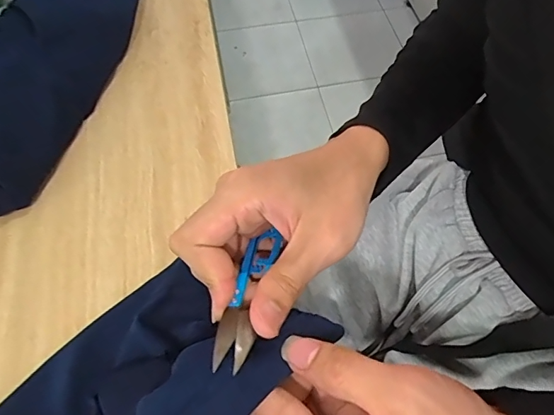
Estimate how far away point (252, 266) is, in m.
0.260
